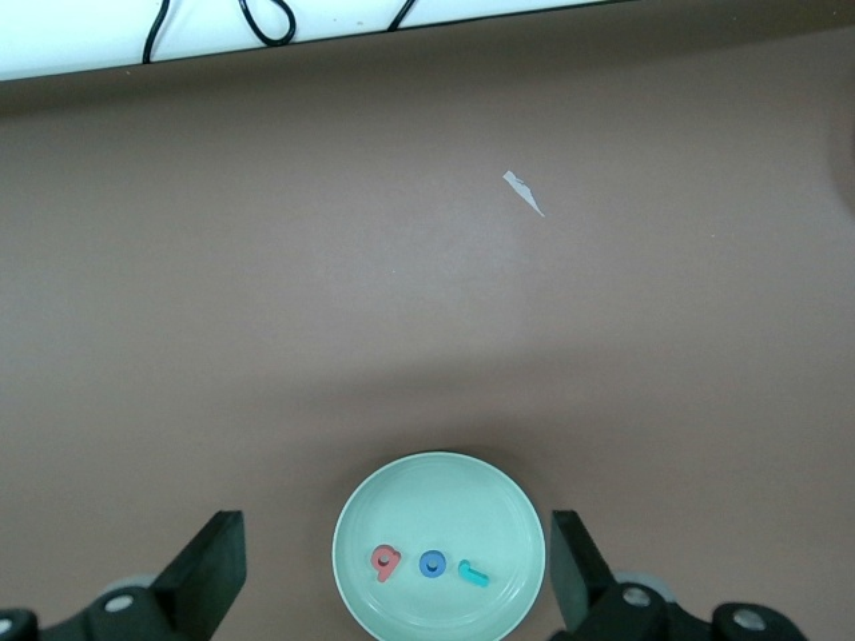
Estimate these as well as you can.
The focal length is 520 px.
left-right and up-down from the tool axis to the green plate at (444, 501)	right by 2.2 centimetres / down by 13.6 centimetres
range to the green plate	49.9 centimetres
